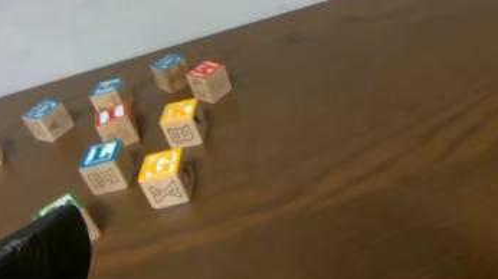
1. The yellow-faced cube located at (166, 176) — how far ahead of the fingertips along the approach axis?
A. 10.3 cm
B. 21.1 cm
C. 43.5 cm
B.
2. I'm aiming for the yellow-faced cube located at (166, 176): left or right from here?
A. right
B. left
B.
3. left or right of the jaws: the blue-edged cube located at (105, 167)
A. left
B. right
A.
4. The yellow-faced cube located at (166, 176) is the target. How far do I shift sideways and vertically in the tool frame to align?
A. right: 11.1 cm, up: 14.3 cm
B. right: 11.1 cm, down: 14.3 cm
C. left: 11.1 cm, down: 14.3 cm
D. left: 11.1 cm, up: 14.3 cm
C.
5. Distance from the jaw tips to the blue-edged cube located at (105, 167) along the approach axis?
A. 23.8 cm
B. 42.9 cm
A.
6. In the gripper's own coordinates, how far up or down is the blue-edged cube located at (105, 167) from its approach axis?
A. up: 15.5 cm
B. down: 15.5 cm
B.
